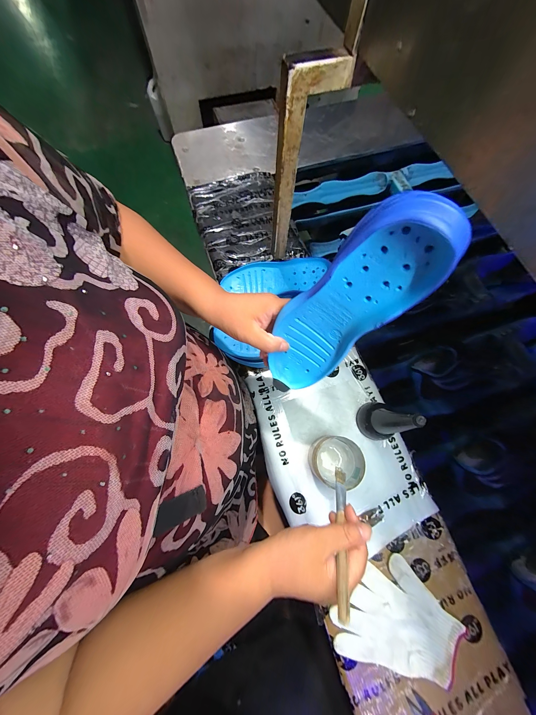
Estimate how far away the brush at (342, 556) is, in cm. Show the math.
Edge pixels: (340, 469), (342, 625)
Actual span across the view ≈ 17.7 cm
Apparent span = √((342 − 340)² + (625 − 469)²) = 156 px
Focal length ≈ 230 px
Distance = focal length × actual span ÷ apparent span = 230 × 17.7 ÷ 156 = 26.1 cm
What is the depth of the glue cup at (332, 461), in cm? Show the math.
Edge pixels: (310, 463), (365, 463)
Actual span across the view ≈ 9.6 cm
Apparent span = 365 − 310 = 55 px
Distance = focal length × actual span ÷ apparent span = 230 × 9.6 ÷ 55 = 40.1 cm
